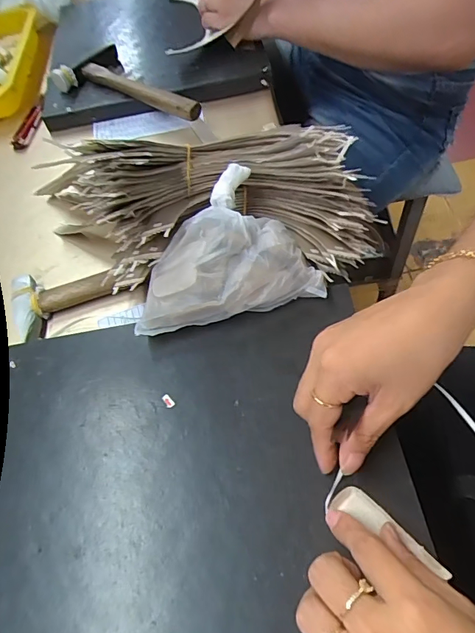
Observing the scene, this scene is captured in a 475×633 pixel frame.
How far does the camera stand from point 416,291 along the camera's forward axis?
0.27 meters

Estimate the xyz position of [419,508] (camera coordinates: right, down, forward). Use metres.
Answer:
(0.118, 0.124, 0.277)

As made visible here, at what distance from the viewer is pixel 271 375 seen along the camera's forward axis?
1.082ft

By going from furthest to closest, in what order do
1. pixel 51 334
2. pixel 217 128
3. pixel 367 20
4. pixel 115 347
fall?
1. pixel 217 128
2. pixel 367 20
3. pixel 51 334
4. pixel 115 347

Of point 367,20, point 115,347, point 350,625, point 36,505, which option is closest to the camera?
point 350,625

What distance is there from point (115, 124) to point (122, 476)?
1.462 feet

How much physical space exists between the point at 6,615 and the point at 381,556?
24.2 cm

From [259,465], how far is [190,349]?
4.20 inches

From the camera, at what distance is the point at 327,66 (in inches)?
25.23

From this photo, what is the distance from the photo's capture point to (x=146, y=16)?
0.63 metres

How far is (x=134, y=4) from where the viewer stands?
2.154ft

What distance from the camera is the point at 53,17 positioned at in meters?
0.68

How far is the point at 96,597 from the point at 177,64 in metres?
0.57

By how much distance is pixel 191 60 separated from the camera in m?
0.55

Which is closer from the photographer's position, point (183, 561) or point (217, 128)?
point (183, 561)

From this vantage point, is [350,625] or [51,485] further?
[51,485]

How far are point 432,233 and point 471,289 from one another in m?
1.12

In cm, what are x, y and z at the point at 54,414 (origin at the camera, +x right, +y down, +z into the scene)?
(-14.7, 7.8, 34.3)

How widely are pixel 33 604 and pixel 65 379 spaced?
6.20 inches

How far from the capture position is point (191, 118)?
0.50 m

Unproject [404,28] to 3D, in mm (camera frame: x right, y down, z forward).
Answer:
(170, -293, 437)

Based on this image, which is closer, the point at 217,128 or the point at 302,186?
the point at 302,186

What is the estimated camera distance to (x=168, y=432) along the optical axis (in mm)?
323
